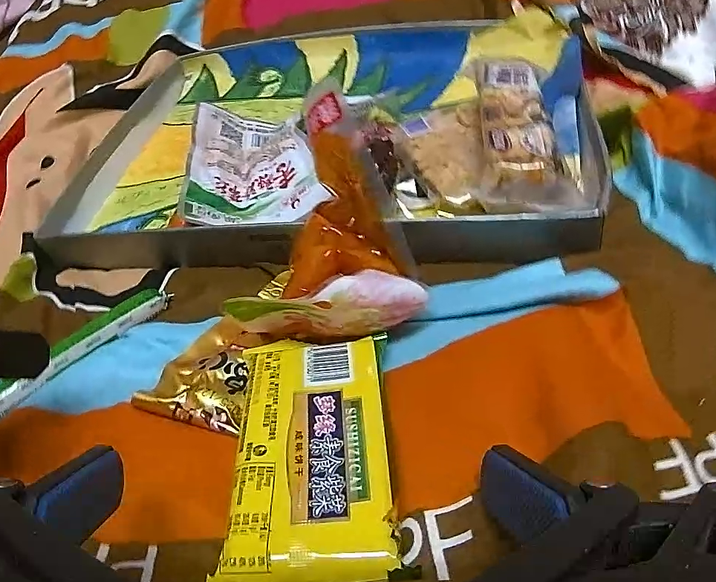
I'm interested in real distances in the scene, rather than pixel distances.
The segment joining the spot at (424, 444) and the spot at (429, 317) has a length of 6.7cm.
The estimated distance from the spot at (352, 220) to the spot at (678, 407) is 14.8cm.
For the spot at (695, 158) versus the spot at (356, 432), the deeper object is the spot at (695, 158).
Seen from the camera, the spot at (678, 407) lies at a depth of 16.4cm.
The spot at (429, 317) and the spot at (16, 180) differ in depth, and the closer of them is the spot at (429, 317).
